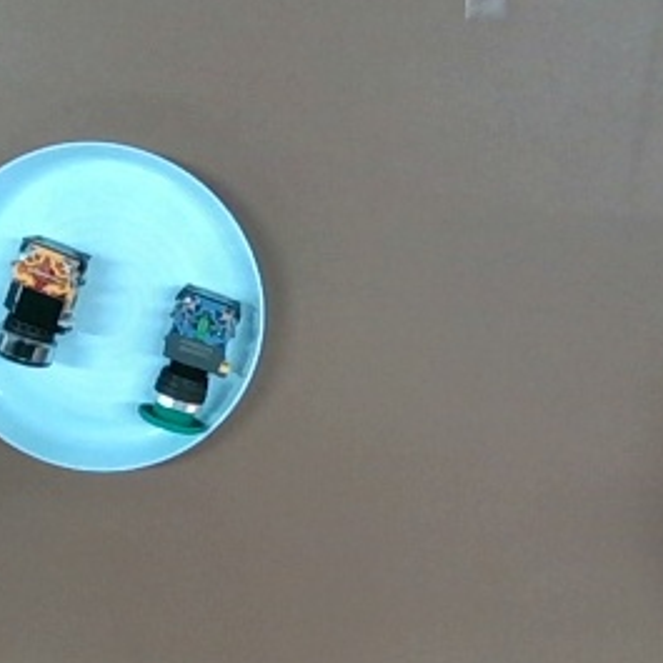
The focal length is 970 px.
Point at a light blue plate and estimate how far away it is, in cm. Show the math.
Location: (148, 223)
Edge pixels: (97, 143), (97, 471)
Span in the image = 471 − 143 = 328 px
Real span ≈ 18.4 cm
Depth = focal length × real span / span in the image = 970 × 18.4 / 328 = 54.4 cm
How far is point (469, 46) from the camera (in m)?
0.53
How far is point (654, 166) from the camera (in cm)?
54.1
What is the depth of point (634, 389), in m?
0.57
